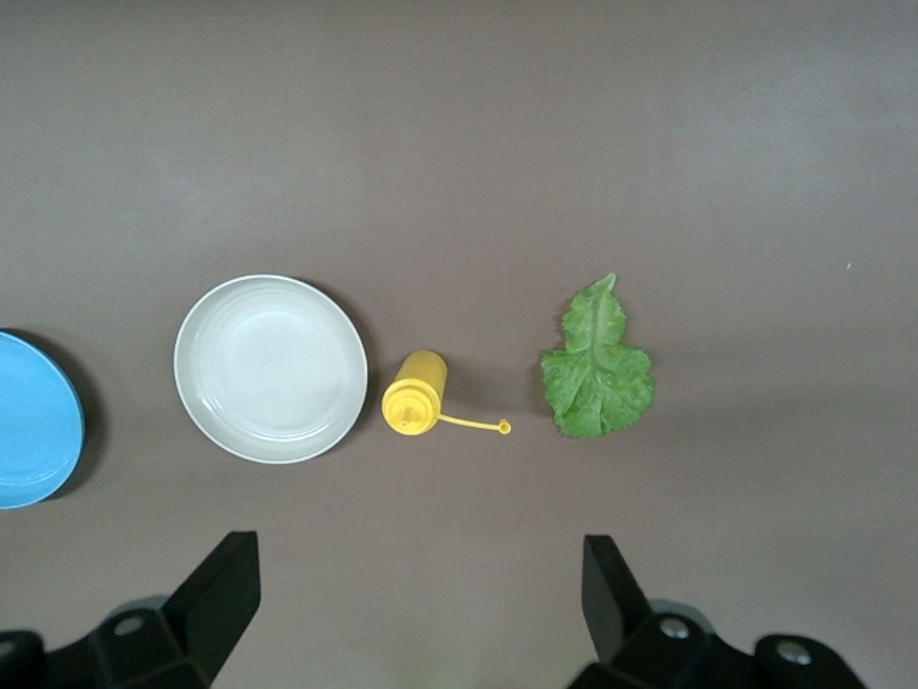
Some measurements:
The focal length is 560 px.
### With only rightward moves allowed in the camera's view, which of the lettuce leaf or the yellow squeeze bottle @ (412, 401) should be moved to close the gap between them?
The yellow squeeze bottle

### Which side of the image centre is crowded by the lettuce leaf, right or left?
Right

